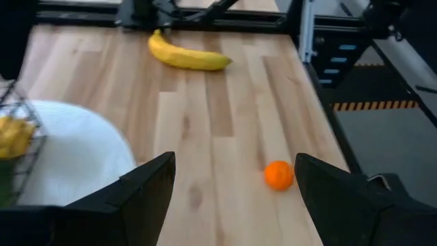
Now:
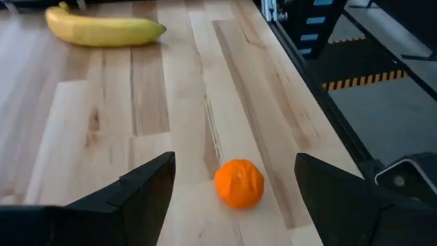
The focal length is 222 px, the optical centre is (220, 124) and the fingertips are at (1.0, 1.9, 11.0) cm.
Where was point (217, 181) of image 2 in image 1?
[267, 172]
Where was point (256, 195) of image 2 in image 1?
[289, 184]
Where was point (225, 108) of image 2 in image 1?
[270, 125]
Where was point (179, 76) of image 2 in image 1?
[239, 97]
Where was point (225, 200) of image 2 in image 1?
[271, 185]
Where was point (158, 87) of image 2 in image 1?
[225, 104]
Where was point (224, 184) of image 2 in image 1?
[271, 175]
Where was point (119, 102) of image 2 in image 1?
[200, 111]
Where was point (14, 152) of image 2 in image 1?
[139, 136]
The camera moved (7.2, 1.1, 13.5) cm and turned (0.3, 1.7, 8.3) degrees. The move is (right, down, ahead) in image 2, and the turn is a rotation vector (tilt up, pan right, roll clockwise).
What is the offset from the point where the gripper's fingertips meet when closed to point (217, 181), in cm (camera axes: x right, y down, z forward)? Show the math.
Match in image 1: (267, 172)
Lens distortion: small
With the camera's turn undone = (267, 172) rotated by (-0.3, -1.7, -8.3) degrees = (267, 166)
Shift in x = 267 - 217 = 50 px
Pixels from centre = 267 - 220 = 47 px
Depth = (focal length * move right - pixels from centre * move ahead) / shift = (222 * 7.2 - 47 * 13.5) / 50 = (1598.4 - 634.5) / 50 = 963.9 / 50 = 19.3 cm
Right of the camera = (x - centre x) * depth / focal length = (217 - 220) * 19.3 / 222 = -0.3 cm
Down from the camera = (y - centre y) * depth / focal length = (181 - 124) * 19.3 / 222 = 5.0 cm
From the fingertips = (right, down, depth) - fingertips = (-0.3, 5.0, 19.3) - (1.0, 1.9, 11.0) = (-1.3, 3.1, 8.3) cm
Between the fingers? no
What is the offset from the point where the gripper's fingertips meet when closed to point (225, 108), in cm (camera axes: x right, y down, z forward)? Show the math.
Match in image 1: (270, 125)
Lens distortion: small
With the camera's turn undone = (270, 125) rotated by (-0.3, -1.7, -8.3) degrees = (263, 119)
Shift in x = 263 - 225 = 38 px
Pixels from centre = 263 - 220 = 43 px
Depth = (focal length * move right - pixels from centre * move ahead) / shift = (222 * 7.2 - 43 * 13.5) / 38 = (1598.4 - 580.5) / 38 = 1017.9 / 38 = 26.8 cm
Right of the camera = (x - centre x) * depth / focal length = (225 - 220) * 26.8 / 222 = 0.6 cm
Down from the camera = (y - centre y) * depth / focal length = (108 - 124) * 26.8 / 222 = -1.9 cm
From the fingertips = (right, down, depth) - fingertips = (0.6, -1.9, 26.8) - (1.0, 1.9, 11.0) = (-0.4, -3.8, 15.8) cm
Between the fingers? no
